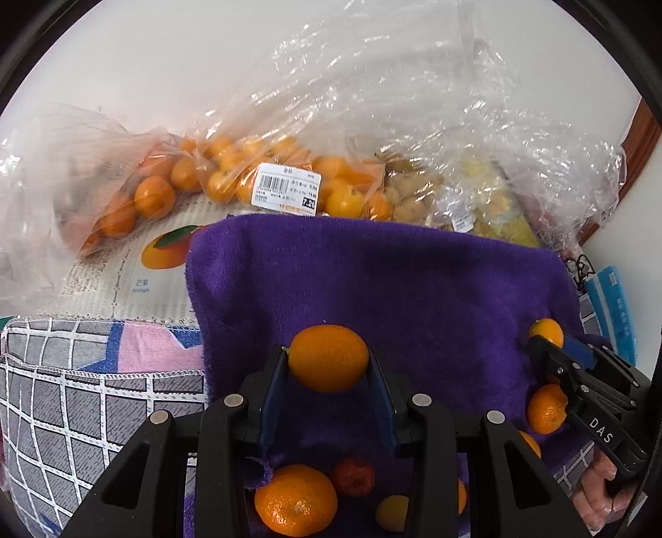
What's the distance from my viewpoint to the orange near (327, 359) in m? Digits only.
0.102

would the orange near (327, 359) be more than 0.021m across
Reply YES or NO.
YES

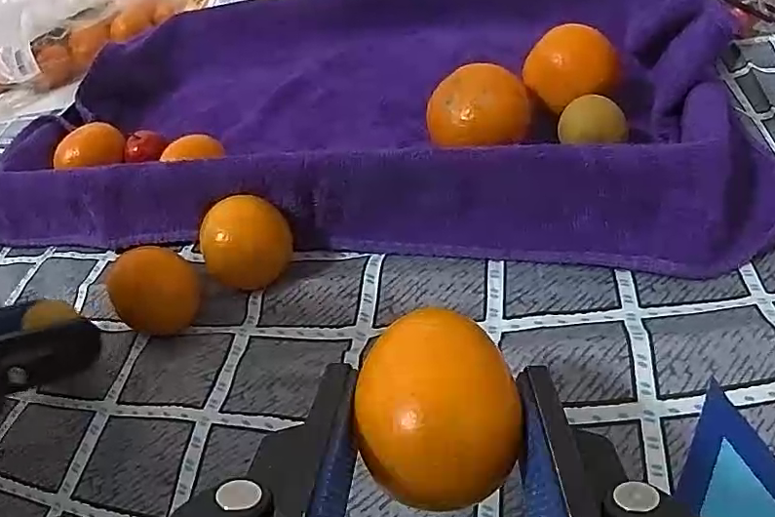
What's the distance from my viewpoint to the orange near (439, 417) in m? Digits only.
0.097

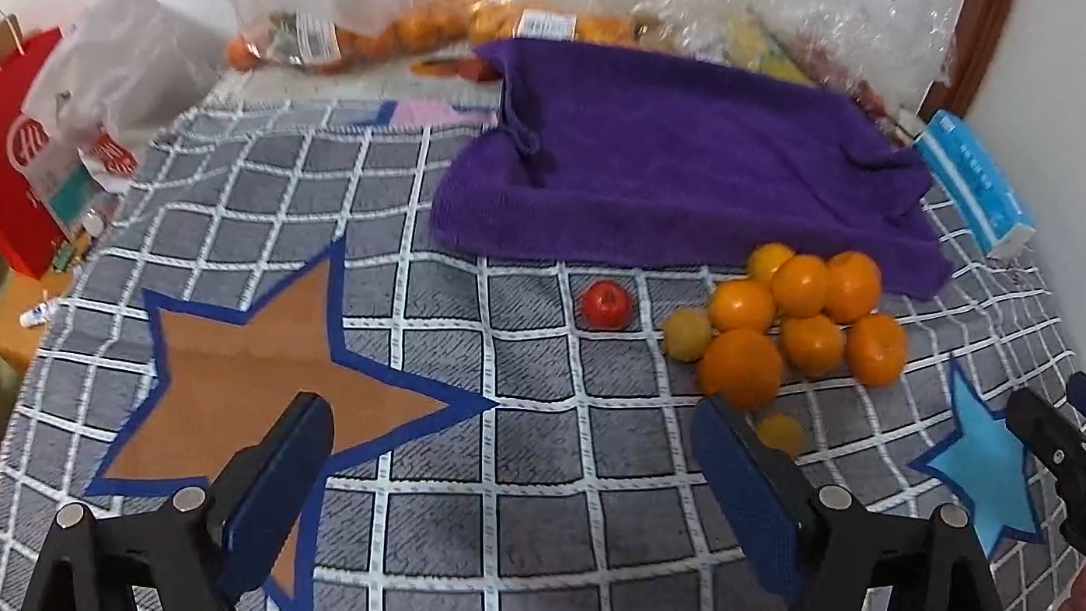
What's the distance from my viewpoint to the small red fruit near (605, 304) in m? Digits only.
0.224

